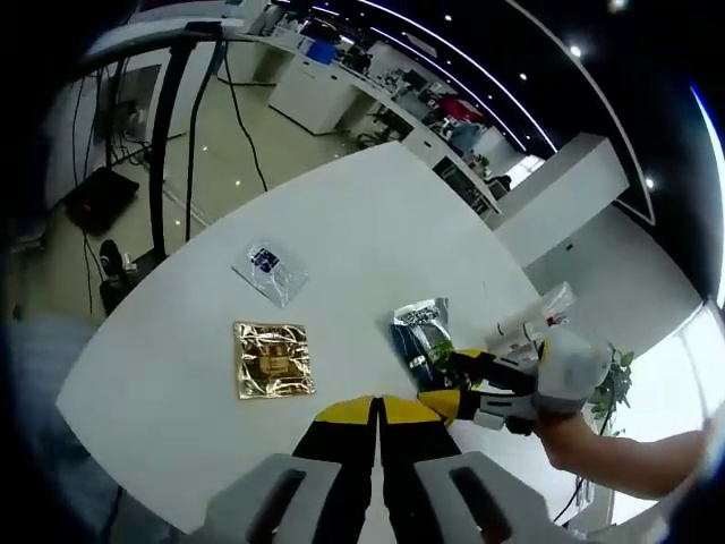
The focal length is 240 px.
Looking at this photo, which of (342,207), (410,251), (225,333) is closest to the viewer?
(225,333)

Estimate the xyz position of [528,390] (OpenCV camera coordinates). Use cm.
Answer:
(16.3, 10.9, 19.7)

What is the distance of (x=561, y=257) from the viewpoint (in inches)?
101.53

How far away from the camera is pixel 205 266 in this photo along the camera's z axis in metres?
0.167

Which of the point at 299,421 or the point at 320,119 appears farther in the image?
the point at 320,119

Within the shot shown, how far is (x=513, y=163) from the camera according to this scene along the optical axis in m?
4.515

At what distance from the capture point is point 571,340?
0.160 m

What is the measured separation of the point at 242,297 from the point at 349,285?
11.6 centimetres

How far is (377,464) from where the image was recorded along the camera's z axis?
0.561ft

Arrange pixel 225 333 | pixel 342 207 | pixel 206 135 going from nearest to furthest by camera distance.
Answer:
1. pixel 225 333
2. pixel 342 207
3. pixel 206 135

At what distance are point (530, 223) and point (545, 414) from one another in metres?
2.672

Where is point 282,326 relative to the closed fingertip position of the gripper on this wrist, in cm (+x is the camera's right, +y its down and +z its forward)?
(-7.4, -1.7, 6.5)

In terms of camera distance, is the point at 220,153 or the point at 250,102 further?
the point at 250,102

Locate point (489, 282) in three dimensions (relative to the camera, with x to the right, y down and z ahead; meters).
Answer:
(0.302, -0.011, 0.569)

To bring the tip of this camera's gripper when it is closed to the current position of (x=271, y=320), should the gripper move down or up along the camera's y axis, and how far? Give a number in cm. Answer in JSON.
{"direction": "up", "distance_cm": 2.3}

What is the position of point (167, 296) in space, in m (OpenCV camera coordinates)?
(-0.160, 0.007, 0.134)

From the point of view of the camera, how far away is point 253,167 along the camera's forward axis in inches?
50.23

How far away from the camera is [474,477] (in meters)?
0.046

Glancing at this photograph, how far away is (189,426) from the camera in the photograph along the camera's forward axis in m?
0.105

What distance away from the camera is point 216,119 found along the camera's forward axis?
123.4 centimetres

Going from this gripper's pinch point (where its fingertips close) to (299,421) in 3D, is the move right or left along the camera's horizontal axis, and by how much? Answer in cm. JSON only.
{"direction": "left", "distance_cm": 5.4}

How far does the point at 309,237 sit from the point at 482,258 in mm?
533

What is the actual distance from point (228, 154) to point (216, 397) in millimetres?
1640

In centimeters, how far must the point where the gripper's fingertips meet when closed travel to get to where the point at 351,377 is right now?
8.8

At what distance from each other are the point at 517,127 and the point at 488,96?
3.172 ft

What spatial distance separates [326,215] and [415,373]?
0.219 m

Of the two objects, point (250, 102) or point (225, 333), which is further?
point (250, 102)
